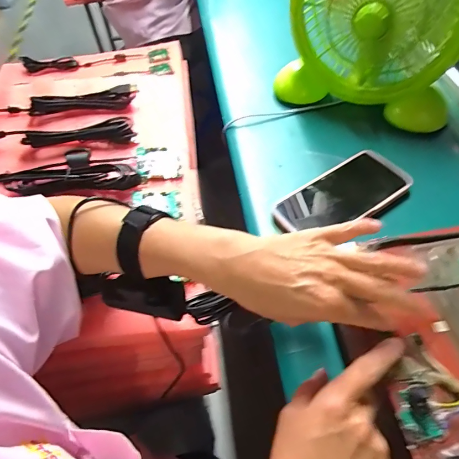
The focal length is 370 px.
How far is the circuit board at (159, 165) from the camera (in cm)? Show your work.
Edges: (136, 166), (182, 166)
Actual size ≈ 6.2 cm
Size in the image = 182 − 136 = 46 px
Distance = focal length × actual size / size in the image = 370 × 6.2 / 46 = 49.9 cm
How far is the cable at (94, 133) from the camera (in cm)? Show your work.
Edges: (22, 138), (136, 133)
Actual size ≈ 15.5 cm
Size in the image = √((136 − 22)² + (138 − 133)²) = 114 px
Distance = focal length × actual size / size in the image = 370 × 15.5 / 114 = 50.3 cm
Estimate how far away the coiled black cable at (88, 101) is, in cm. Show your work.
Edges: (28, 110), (135, 95)
Actual size ≈ 15.7 cm
Size in the image = √((135 − 28)² + (110 − 95)²) = 108 px
Distance = focal length × actual size / size in the image = 370 × 15.7 / 108 = 53.8 cm
